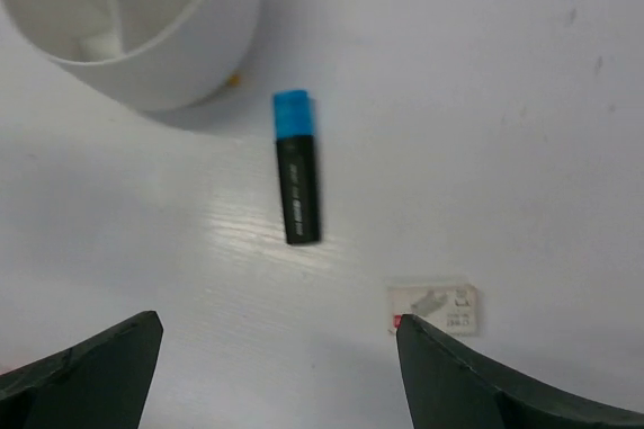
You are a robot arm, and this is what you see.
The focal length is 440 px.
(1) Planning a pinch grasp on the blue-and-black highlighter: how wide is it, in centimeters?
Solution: That'd be about 2.6 centimetres.
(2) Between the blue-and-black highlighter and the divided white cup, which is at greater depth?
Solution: The blue-and-black highlighter is further.
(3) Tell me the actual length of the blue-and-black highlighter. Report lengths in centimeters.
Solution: Around 10.6 centimetres, longest side.
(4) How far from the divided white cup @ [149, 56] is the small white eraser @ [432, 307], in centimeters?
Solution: About 22.7 centimetres.
